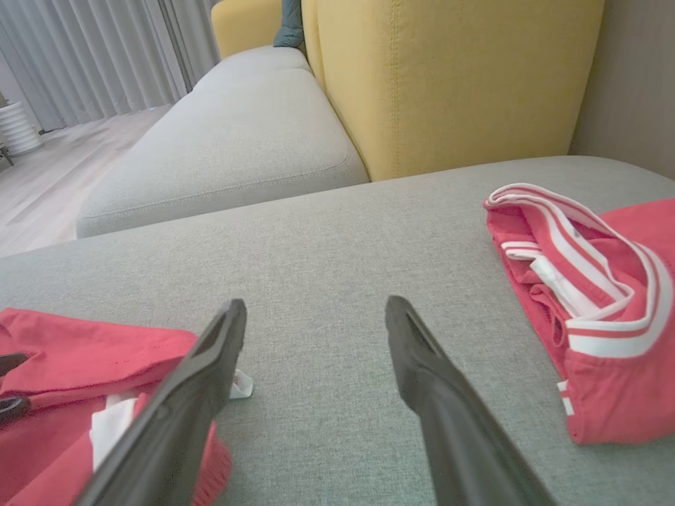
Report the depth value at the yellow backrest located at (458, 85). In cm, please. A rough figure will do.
roughly 50 centimeters
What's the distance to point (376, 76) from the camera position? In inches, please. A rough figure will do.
roughly 21 inches
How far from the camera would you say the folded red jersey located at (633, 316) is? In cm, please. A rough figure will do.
roughly 18 centimeters
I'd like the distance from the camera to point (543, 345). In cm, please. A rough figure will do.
roughly 22 centimeters
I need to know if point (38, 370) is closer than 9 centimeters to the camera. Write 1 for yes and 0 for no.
0
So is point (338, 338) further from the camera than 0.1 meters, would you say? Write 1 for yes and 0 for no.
1
